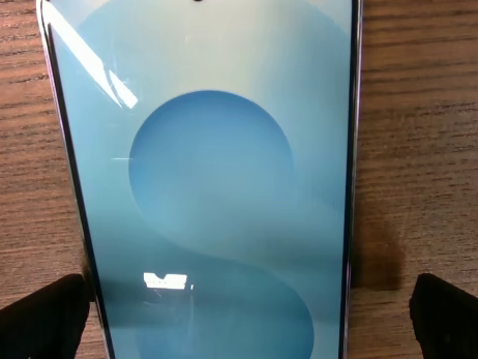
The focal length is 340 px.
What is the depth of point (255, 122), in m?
0.084
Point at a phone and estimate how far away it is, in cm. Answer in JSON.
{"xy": [204, 76], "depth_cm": 8.0}
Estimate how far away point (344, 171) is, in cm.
8.9
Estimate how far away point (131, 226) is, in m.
0.090
